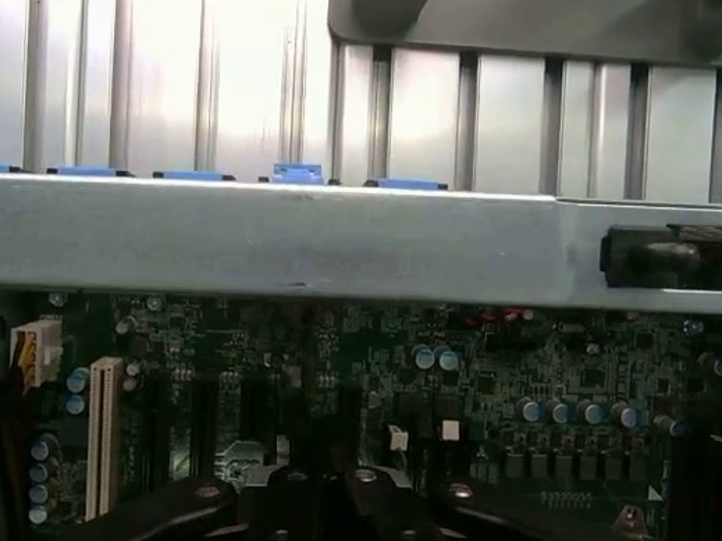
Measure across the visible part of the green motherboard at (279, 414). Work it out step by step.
Real size: about 27.6 cm
Endpoints: (32, 413), (680, 416)
Size in the image = sqrt((680 - 32)^2 + (416 - 413)^2) = 648 px
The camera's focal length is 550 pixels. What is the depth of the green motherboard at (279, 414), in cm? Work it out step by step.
Distance = focal length * real size / size in the image = 550 * 27.6 / 648 = 23.4 cm
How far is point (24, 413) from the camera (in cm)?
22.3
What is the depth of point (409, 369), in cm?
23.1
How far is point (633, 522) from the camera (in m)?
0.231
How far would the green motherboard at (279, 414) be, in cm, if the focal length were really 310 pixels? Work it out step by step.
Distance = focal length * real size / size in the image = 310 * 27.6 / 648 = 13.2 cm
